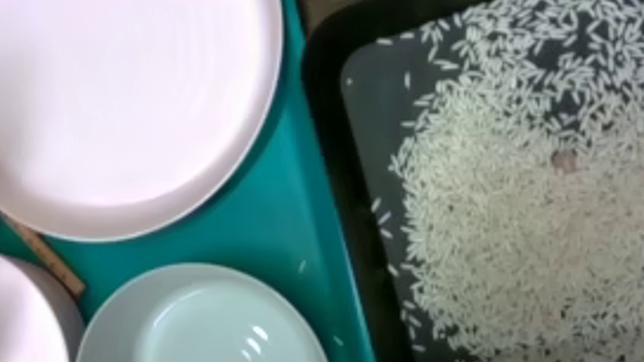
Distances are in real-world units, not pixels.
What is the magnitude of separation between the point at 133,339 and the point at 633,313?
0.216m

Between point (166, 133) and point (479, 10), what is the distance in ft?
0.481

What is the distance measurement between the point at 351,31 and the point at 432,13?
1.33 inches

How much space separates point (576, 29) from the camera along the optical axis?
1.126ft

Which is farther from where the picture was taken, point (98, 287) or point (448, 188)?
point (98, 287)

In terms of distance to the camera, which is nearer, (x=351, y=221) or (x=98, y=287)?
(x=351, y=221)

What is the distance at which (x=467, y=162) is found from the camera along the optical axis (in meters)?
0.350

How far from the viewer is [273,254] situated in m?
0.366

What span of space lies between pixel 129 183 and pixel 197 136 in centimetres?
4.3

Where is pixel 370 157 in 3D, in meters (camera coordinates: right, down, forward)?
(0.020, -0.010, 0.357)

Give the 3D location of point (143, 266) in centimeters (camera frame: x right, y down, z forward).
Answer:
(-8.9, 4.2, 37.6)

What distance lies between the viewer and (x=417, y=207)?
13.91 inches

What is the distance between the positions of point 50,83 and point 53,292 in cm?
10.6

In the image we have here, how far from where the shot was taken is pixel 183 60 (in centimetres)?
36.8

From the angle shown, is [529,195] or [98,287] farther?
[98,287]

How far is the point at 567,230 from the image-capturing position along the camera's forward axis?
34.3 cm

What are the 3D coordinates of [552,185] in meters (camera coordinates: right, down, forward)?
(0.093, 0.003, 0.344)

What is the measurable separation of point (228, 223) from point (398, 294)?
0.086 metres

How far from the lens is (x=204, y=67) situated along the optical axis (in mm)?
364

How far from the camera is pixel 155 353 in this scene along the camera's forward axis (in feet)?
1.200

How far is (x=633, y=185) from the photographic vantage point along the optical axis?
0.339 m
